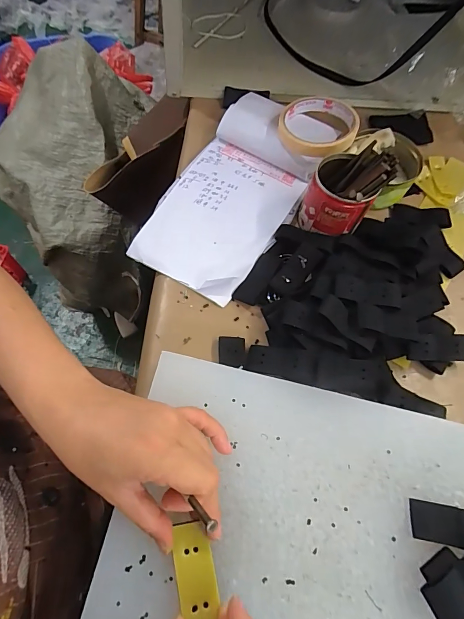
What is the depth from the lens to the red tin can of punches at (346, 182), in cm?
36.1
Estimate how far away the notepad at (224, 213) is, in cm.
40.5
